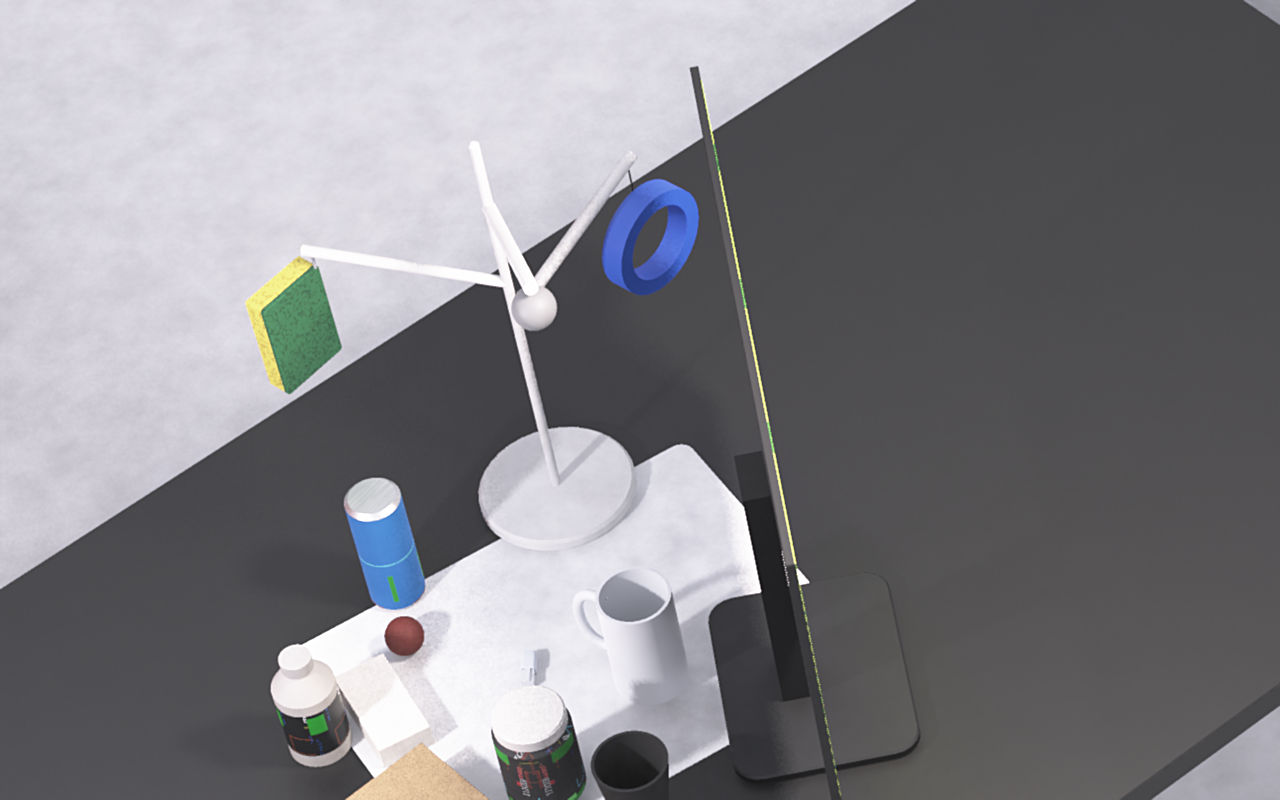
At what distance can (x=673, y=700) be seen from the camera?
171.99 inches

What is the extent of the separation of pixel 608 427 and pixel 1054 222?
0.491 meters

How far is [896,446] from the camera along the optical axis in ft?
14.907

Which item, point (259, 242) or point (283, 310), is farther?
point (259, 242)

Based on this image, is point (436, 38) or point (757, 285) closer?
point (757, 285)

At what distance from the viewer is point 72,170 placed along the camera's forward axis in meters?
6.245

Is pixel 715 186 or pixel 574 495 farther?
pixel 574 495

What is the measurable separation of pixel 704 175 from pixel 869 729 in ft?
2.511

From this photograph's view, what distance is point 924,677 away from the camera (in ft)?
14.247

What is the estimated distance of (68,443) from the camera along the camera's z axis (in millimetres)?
5901

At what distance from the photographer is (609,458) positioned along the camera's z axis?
4.570 m

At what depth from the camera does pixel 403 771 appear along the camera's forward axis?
4305 mm

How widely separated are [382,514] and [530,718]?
275 mm

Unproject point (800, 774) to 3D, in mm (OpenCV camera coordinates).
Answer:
(143, 333, 4280)

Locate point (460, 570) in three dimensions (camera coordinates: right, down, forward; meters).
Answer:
(-0.169, 0.160, 4.519)

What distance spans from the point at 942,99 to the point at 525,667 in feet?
2.703

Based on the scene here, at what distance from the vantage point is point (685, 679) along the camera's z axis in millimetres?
4374
